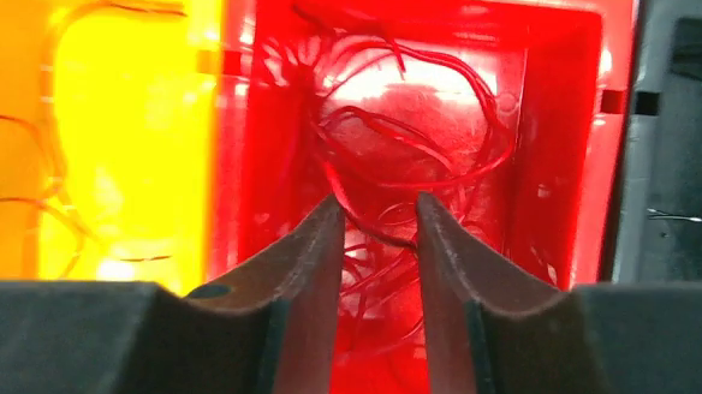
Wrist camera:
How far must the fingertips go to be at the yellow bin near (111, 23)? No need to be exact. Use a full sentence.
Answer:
The gap between the jaw tips and the yellow bin near (111, 23) is about 158 mm.
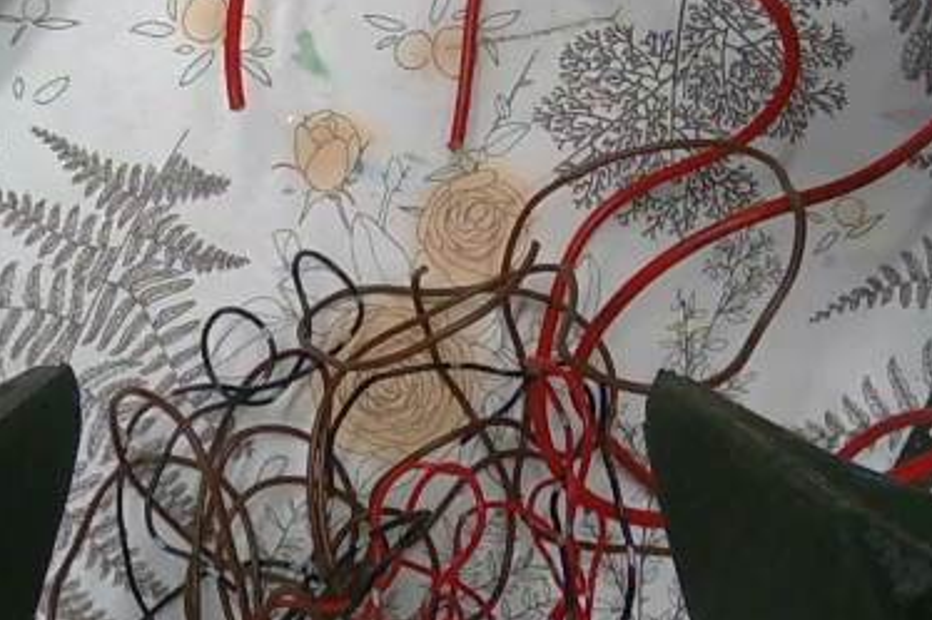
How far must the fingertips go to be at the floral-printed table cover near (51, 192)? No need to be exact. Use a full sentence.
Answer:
The gap between the jaw tips and the floral-printed table cover near (51, 192) is about 120 mm.
